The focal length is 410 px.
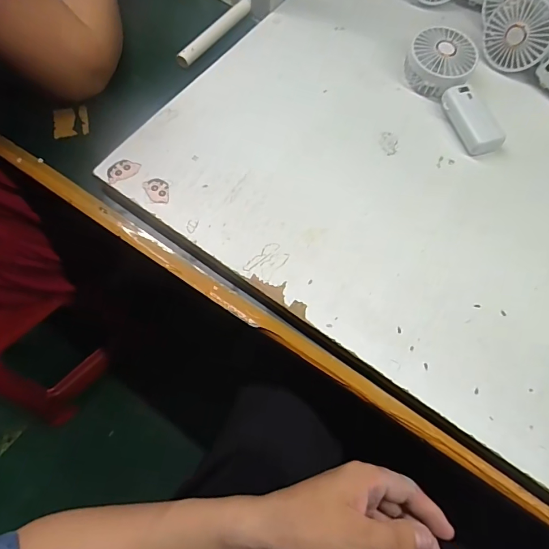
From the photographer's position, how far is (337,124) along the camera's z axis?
0.538 m

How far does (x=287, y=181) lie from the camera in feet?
1.615

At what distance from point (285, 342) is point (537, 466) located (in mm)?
262

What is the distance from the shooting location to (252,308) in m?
0.455

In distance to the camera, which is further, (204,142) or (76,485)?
(76,485)

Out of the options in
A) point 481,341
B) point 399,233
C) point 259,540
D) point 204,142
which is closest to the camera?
point 259,540

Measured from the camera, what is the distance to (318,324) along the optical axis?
1.382 ft

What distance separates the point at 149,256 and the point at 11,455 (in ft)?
3.338

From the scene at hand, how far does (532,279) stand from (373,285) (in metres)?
0.183

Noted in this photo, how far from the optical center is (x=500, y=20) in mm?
560

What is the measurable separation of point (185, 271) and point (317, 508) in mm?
278

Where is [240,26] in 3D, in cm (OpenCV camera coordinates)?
(-5.1, -37.9, 62.0)

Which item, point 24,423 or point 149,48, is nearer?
point 149,48

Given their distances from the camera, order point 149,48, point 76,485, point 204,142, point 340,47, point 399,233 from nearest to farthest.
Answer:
point 399,233
point 204,142
point 340,47
point 149,48
point 76,485

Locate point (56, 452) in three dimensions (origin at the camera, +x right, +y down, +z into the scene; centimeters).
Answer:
(-62.7, 51.1, 116.4)

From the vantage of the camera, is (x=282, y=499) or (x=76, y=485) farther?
(x=76, y=485)

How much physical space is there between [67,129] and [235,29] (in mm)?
290

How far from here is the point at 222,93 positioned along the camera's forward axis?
556 mm

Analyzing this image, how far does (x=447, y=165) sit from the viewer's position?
20.40 inches

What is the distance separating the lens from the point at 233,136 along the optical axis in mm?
522

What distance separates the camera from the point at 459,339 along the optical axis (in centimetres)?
41.8

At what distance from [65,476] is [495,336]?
118.7cm

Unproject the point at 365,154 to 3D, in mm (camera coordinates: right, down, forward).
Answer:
(117, -153, 517)
